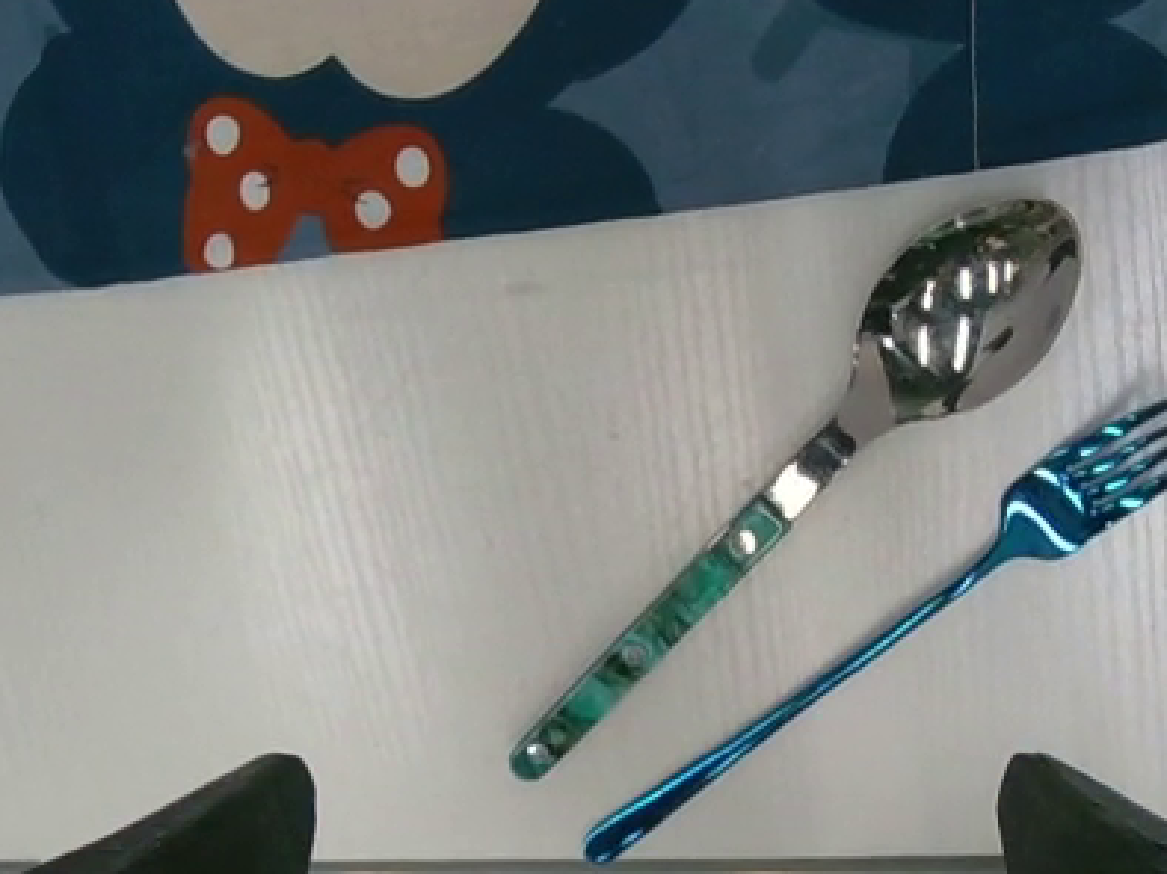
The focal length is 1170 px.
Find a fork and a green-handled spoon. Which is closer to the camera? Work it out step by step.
Fork: at (1100, 481), depth: about 28.9 cm
Green-handled spoon: at (967, 312), depth: about 26.2 cm
Comparison: 26.2 < 28.9
Answer: green-handled spoon
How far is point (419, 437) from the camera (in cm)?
32.7
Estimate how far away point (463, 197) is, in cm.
30.0
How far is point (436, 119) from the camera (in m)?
0.296
